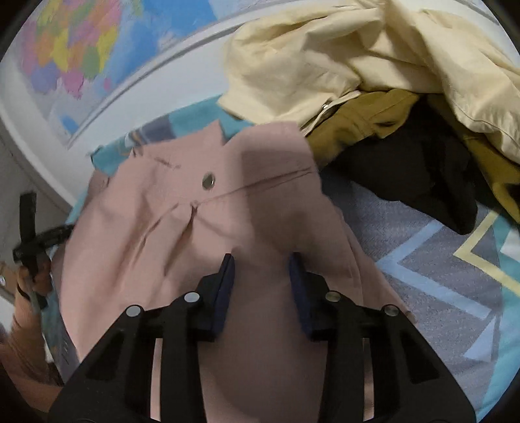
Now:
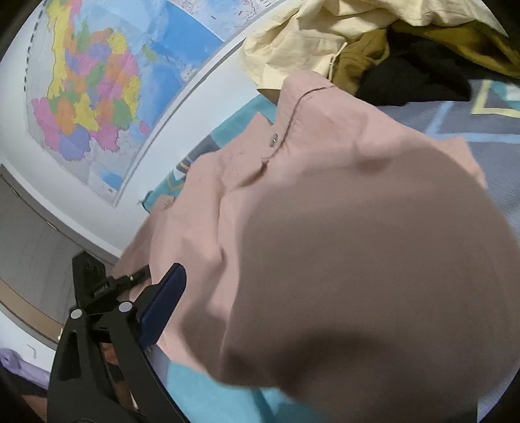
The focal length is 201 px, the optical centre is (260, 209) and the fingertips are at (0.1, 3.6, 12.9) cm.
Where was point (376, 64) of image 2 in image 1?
[381, 137]
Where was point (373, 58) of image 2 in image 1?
[380, 126]
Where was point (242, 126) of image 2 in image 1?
[203, 122]
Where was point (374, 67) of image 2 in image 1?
[377, 140]
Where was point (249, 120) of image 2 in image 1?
[210, 120]
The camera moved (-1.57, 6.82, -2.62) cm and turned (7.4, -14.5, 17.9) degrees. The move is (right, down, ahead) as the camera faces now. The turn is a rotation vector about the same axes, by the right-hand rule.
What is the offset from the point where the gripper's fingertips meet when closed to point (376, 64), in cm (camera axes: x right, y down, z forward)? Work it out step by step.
Match in image 1: (381, 137)
Lens distortion: too large to triangulate
Estimated depth ≈ 11.3 cm
Right of the camera ≈ 9.8 cm
Down from the camera ≈ -12.2 cm
Offset = (right, down, depth) - fingertips = (9.8, -12.2, 11.3) - (0.1, 3.6, 12.9) = (9.7, -15.8, -1.6) cm
Would closing now pinch that exact spot? no
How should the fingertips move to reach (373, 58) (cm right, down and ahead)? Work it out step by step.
Match in image 1: (380, 126)
Lens distortion: too large to triangulate
Estimated depth ≈ 11.2 cm
Right of the camera ≈ 9.6 cm
Down from the camera ≈ -12.8 cm
Offset = (right, down, depth) - fingertips = (9.6, -12.8, 11.2) - (0.1, 3.6, 12.9) = (9.5, -16.4, -1.7) cm
Would closing now pinch that exact spot? no
